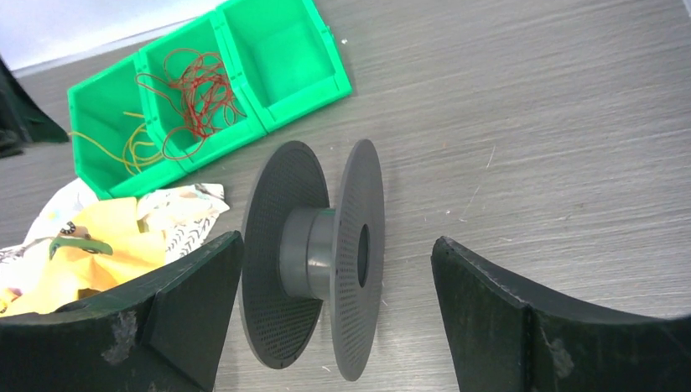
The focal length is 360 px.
Input: Is the spot at (516, 320) at a shallower depth than the spot at (382, 126)? Yes or no?
Output: yes
Input: Is the spot at (158, 86) at a shallower depth than the spot at (624, 215)? Yes or no?
Output: no
Input: Is the spot at (371, 284) at a shallower depth than the spot at (112, 192)? Yes or no?
Output: yes
Input: what is distance of the spot at (24, 216) to the camera
I need it in centimeters. Number only.
Output: 56.3
Input: Straight-line distance, the spot at (382, 126) to the spot at (516, 320), in centimeters? Number only.
Output: 39.9
